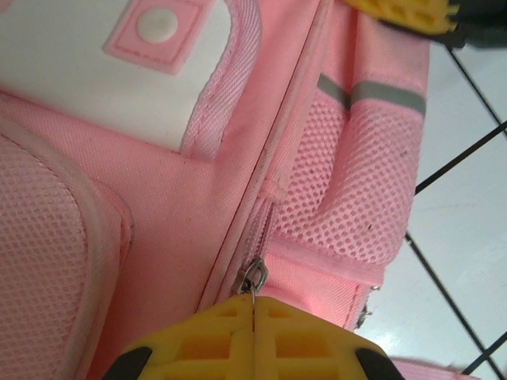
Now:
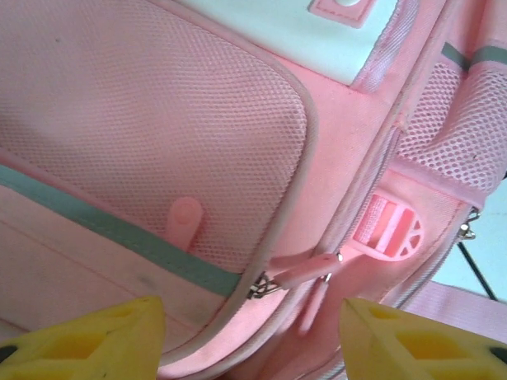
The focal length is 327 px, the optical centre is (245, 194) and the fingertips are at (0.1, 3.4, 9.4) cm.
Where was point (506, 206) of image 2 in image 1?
[456, 194]
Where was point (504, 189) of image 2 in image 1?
[440, 184]
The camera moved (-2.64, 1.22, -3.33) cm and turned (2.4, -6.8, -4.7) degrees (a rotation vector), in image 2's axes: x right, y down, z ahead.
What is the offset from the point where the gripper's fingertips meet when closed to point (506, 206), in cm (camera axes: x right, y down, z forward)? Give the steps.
In image 1: (456, 194)
Lens distortion: small
Corrected for the turn = (456, 194) rotated by (-2.4, 6.8, 4.7) degrees = (515, 229)
Shift in y = 229 - 206 = 23 px
Pixels from centre = 229 - 194 = 35 px
Depth = (focal length * move down - pixels from centre * move ahead) / shift = (327 * 1.22 - 35 * (-3.33)) / 23 = (398.94 - (-116.55)) / 23 = 515.49 / 23 = 22.4 cm
Right of the camera ~ 18.1 cm
Down from the camera ~ 0.8 cm
From the fingertips = (right, down, depth) - fingertips = (18.1, 0.8, 22.4) - (0.1, 3.4, 9.4) = (18.0, -2.6, 13.0) cm
Between the fingers? no
